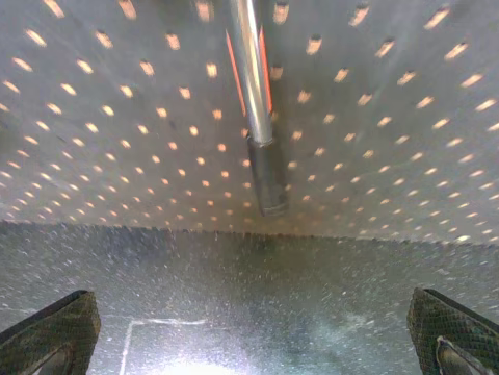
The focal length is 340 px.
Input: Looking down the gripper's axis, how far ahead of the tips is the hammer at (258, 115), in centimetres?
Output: about 7.3 cm
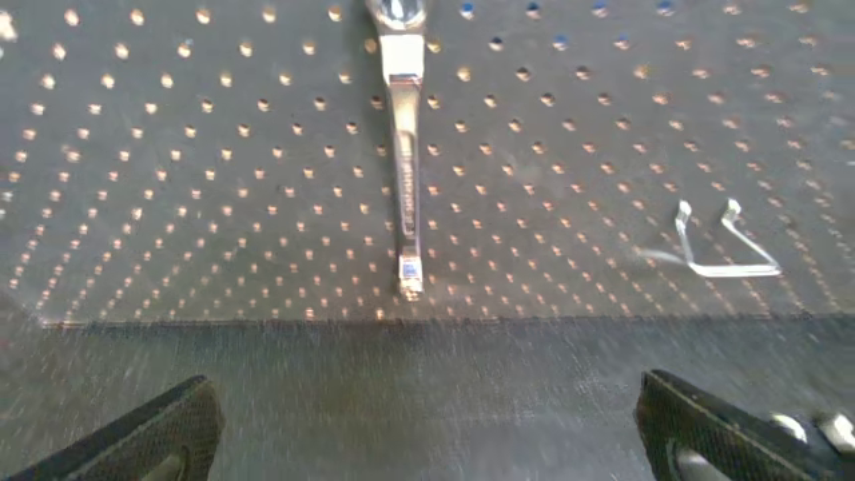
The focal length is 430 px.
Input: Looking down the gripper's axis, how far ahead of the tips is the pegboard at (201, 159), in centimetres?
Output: about 13.8 cm
